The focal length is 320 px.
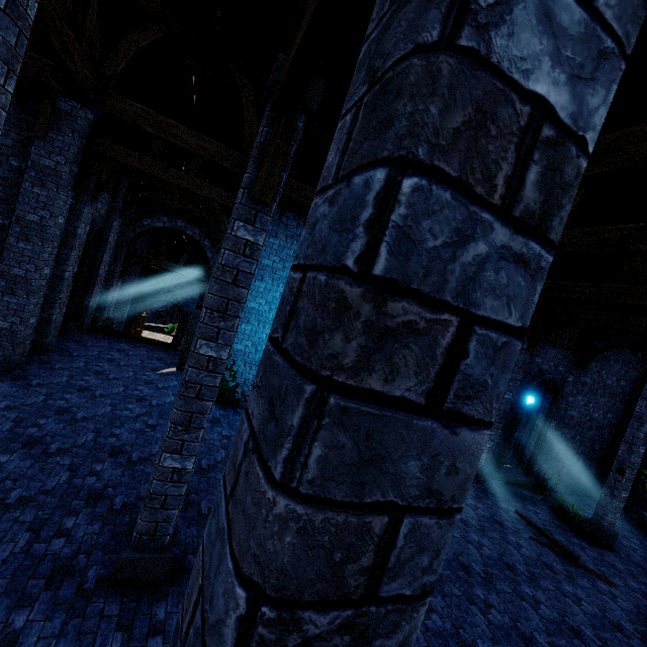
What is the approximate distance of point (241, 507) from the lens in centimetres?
69

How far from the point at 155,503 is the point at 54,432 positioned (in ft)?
14.6

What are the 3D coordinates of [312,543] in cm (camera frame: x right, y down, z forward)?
(-2, 40, 59)

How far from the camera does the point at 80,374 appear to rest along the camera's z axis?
10164mm

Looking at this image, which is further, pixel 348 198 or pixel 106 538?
pixel 106 538

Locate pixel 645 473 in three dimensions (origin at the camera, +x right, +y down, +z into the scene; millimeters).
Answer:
(13413, 6254, 13477)

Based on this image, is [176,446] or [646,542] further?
[646,542]

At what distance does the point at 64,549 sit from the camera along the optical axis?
466 cm

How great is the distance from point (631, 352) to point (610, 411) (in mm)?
2782

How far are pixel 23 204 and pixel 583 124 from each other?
11705 millimetres

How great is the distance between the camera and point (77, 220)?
1040cm

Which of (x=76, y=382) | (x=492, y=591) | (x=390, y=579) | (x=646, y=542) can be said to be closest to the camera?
(x=390, y=579)

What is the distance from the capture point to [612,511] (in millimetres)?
10617

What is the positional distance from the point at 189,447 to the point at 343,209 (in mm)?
4691

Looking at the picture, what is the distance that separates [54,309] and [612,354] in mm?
21378

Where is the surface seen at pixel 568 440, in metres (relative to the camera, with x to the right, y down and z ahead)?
(10.39, 4.95, 13.71)

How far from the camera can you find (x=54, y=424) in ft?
24.1

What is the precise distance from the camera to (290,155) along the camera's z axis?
428 centimetres

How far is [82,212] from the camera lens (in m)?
10.4

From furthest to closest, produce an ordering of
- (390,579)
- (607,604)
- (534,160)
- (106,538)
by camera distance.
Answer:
(607,604) > (106,538) > (390,579) > (534,160)

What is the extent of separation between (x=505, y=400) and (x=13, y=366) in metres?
15.7

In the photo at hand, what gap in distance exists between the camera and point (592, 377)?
44.4ft

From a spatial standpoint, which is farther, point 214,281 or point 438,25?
point 214,281
